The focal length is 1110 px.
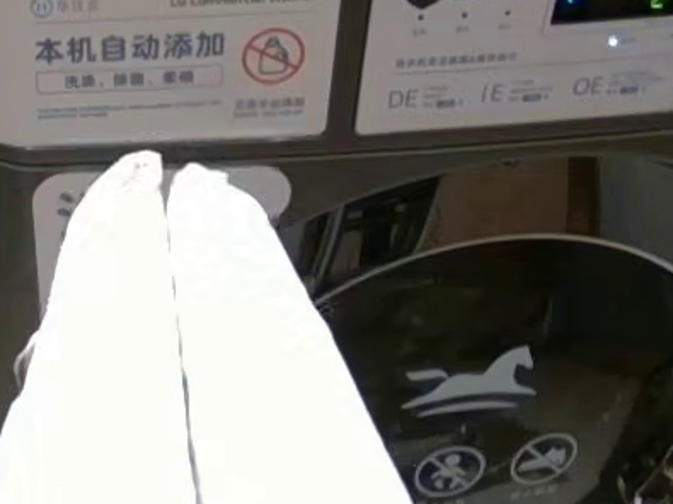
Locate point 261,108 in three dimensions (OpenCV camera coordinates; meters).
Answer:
(-0.044, -0.079, 0.618)

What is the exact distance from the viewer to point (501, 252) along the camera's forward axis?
751 millimetres

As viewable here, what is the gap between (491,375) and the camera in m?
0.83

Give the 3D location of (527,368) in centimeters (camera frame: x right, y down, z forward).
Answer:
(12.5, 8.1, 83.2)

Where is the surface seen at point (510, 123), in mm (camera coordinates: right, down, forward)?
(90, -72, 665)

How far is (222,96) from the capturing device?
608mm

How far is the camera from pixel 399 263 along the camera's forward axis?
0.73 meters

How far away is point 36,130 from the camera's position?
23.45 inches

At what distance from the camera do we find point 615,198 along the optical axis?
2.412ft

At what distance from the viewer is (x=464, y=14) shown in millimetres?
611

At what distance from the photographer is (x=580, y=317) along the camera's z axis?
32.02 inches

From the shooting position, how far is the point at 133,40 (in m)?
0.57
